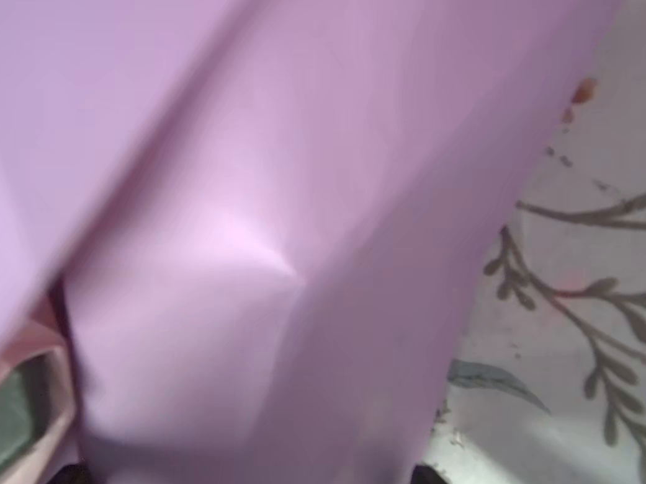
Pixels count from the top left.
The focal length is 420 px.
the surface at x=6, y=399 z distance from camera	6.2 centimetres
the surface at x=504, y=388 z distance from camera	11.0 centimetres
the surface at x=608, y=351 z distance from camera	9.9 centimetres
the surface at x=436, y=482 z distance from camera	9.0 centimetres
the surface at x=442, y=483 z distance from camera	8.9 centimetres
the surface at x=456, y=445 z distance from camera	11.6 centimetres
